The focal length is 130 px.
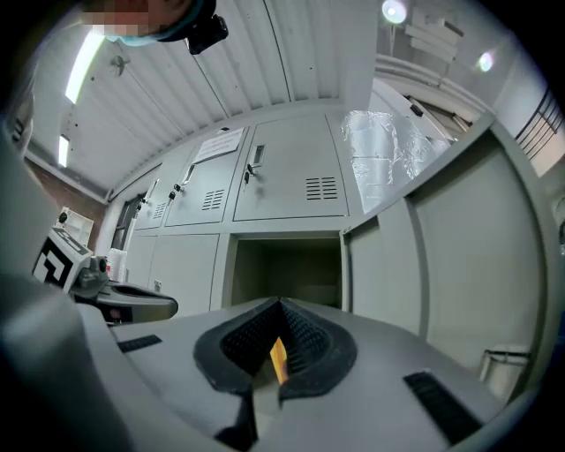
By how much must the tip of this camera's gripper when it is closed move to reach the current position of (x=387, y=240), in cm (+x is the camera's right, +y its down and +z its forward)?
(13.0, -4.0, 2.5)

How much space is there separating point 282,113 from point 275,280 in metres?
1.48

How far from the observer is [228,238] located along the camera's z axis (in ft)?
0.96

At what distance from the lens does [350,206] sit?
0.26 metres

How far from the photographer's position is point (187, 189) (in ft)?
1.30

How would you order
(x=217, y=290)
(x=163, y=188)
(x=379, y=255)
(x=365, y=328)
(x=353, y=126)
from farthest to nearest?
(x=163, y=188) → (x=353, y=126) → (x=217, y=290) → (x=379, y=255) → (x=365, y=328)

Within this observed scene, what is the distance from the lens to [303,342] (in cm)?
6.8

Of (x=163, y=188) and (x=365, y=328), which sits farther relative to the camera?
(x=163, y=188)

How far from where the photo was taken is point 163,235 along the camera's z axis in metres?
0.35

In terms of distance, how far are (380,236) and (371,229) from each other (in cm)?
2.6

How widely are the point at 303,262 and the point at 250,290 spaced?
0.29 m

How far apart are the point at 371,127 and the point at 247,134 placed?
0.48 metres

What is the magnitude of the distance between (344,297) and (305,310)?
0.17 metres

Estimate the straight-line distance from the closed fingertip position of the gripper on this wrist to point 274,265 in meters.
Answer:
0.56

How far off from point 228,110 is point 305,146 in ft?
4.99

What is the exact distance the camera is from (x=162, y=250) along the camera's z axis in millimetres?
333

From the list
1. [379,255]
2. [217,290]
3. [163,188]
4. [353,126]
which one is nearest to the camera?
[379,255]

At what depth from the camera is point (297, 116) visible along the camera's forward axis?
41.0 centimetres

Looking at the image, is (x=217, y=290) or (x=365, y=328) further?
(x=217, y=290)

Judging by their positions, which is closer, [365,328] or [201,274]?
[365,328]

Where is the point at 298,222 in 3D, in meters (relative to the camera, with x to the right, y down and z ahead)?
(0.034, -0.012, 0.269)

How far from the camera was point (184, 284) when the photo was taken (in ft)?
0.91

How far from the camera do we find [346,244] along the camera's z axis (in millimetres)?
232

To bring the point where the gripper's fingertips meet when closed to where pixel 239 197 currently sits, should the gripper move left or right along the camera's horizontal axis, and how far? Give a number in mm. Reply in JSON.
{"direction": "left", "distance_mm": 102}

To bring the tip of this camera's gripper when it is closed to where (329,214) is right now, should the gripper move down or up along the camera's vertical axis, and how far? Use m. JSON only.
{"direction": "up", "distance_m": 0.081}

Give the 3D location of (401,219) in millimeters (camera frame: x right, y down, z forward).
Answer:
(124, -10, 112)

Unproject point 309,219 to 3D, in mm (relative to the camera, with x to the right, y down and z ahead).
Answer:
(55, -19, 267)
